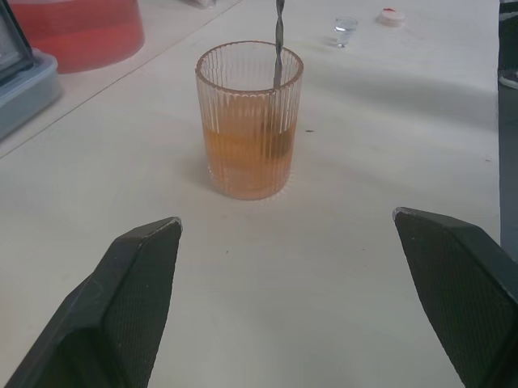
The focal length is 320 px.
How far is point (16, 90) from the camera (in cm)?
27.5
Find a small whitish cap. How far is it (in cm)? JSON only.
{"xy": [391, 18], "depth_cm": 46.5}
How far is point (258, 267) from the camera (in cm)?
21.1
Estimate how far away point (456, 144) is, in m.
0.293
